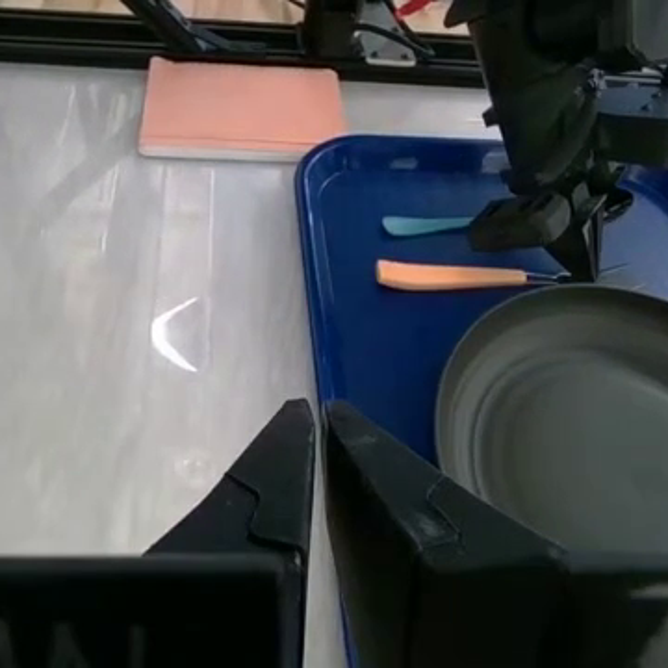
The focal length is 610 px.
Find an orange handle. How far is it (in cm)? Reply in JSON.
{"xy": [399, 275], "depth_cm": 43.1}
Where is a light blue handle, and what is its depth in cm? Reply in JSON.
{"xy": [399, 225], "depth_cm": 47.9}
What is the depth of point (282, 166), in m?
0.52
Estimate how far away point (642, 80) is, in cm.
35.0
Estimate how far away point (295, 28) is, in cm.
63.2
